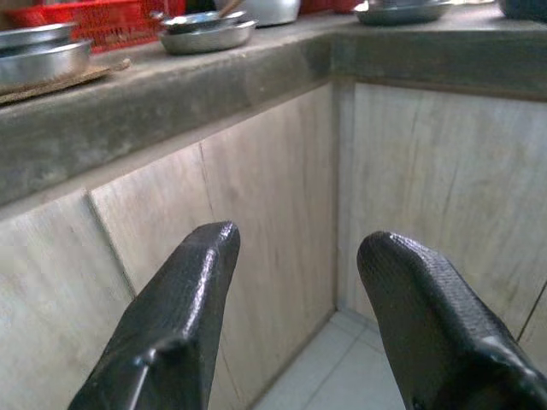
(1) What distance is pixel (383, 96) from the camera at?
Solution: 25.3 inches
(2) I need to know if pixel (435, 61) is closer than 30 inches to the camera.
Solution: yes
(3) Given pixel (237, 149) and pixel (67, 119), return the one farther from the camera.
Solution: pixel (237, 149)
